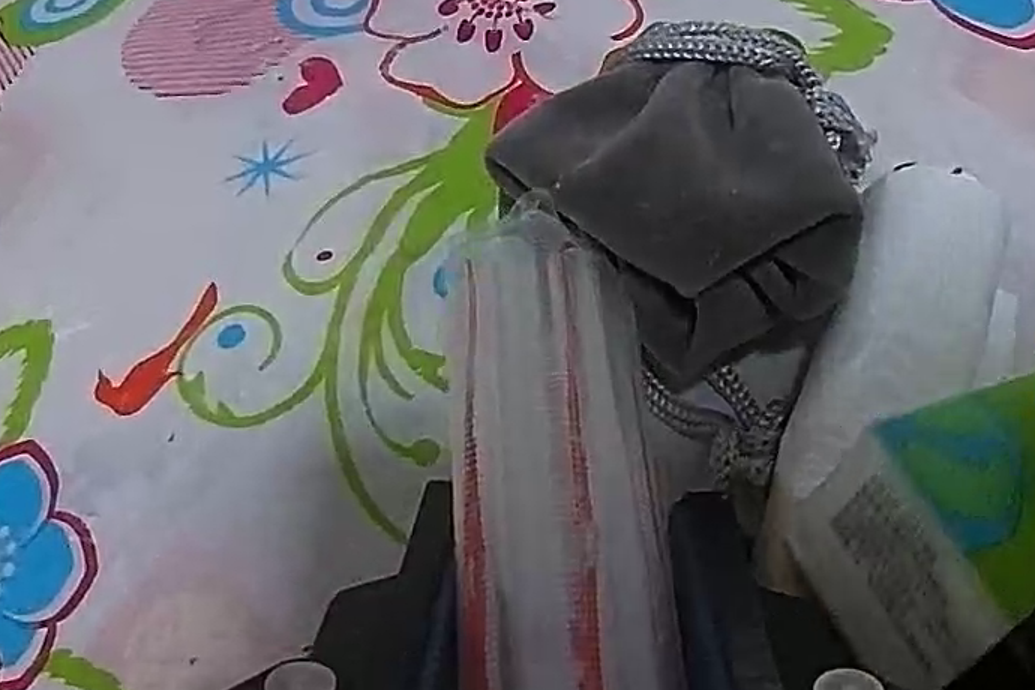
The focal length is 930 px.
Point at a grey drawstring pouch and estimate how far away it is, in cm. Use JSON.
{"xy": [690, 189], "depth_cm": 12.7}
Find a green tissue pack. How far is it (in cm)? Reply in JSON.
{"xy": [960, 504], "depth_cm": 9.6}
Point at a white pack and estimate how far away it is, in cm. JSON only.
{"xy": [915, 309], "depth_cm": 13.1}
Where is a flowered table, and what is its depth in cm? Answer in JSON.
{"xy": [195, 189], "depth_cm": 18.4}
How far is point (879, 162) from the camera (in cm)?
17.8
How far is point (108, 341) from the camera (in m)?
0.158
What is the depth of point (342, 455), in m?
0.142
